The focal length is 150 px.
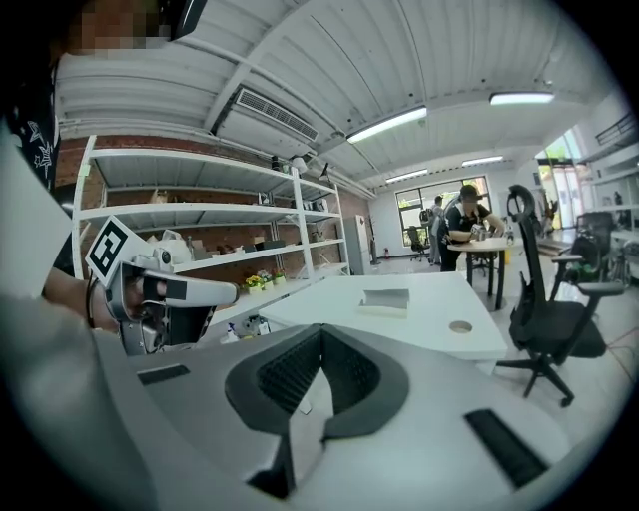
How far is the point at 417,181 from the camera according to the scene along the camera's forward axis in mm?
4605

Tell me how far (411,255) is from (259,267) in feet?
17.692

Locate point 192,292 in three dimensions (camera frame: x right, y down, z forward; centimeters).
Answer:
(-13.1, 4.1, 12.3)

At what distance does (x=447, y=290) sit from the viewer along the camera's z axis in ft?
1.561

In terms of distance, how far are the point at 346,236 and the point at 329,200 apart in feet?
3.474

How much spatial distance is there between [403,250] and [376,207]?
6.664 ft

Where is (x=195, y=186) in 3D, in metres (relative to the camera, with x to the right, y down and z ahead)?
(-1.398, -0.741, 1.308)

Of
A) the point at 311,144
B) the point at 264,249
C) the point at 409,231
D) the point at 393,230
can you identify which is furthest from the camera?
the point at 393,230

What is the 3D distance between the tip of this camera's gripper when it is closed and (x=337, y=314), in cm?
43.6

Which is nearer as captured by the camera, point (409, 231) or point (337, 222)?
point (337, 222)

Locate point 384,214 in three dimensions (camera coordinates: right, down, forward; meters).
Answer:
(2.559, -1.555, 5.705)

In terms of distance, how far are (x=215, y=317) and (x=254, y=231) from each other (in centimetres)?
129.3

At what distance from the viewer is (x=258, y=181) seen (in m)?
1.639

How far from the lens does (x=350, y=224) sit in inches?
131.80

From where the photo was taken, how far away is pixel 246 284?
1449 millimetres

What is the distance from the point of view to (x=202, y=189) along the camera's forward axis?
139.9 centimetres

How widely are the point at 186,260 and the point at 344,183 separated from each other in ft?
13.048

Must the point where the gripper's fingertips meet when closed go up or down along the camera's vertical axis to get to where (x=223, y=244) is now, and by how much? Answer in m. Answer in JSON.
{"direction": "up", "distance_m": 0.158}

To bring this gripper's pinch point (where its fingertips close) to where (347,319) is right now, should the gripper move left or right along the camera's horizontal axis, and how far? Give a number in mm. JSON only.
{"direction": "right", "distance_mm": 93}

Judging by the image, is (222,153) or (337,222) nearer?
(222,153)

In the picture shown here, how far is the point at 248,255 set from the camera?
3.996 feet

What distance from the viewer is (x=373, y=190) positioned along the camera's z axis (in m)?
5.774

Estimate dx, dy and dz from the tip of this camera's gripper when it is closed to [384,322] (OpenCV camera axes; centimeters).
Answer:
(19.3, 15.2, 29.2)

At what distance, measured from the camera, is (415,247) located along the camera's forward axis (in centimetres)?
442.0

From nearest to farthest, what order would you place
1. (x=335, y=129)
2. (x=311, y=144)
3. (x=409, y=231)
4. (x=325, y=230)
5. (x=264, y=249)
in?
(x=264, y=249), (x=335, y=129), (x=311, y=144), (x=325, y=230), (x=409, y=231)

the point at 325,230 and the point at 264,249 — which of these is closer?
the point at 264,249

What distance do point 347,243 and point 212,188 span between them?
279.5 cm
